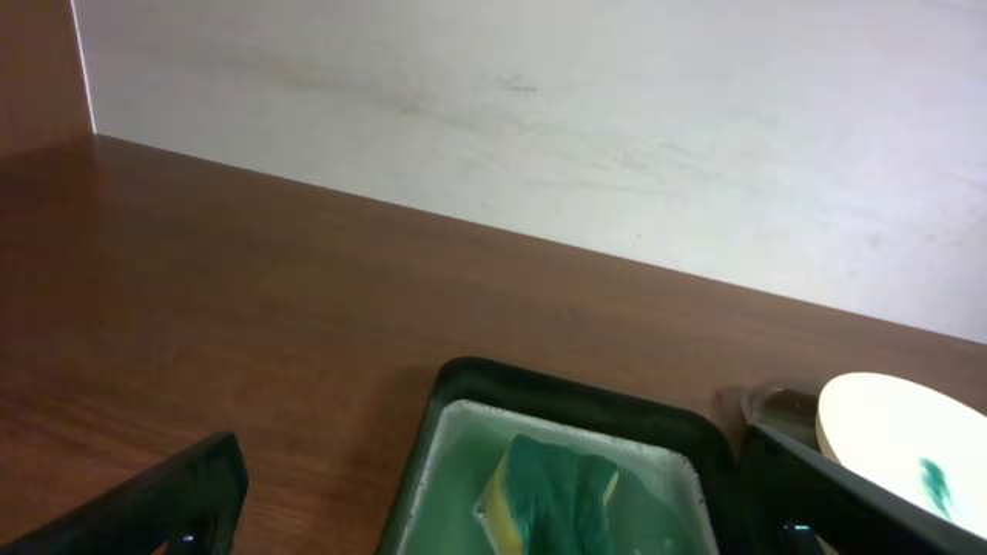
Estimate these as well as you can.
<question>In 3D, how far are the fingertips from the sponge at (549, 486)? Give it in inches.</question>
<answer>approximately 7.5 inches</answer>
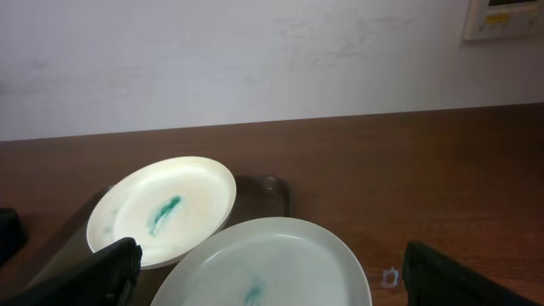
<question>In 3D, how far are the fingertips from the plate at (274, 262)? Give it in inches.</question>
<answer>approximately 7.8 inches</answer>
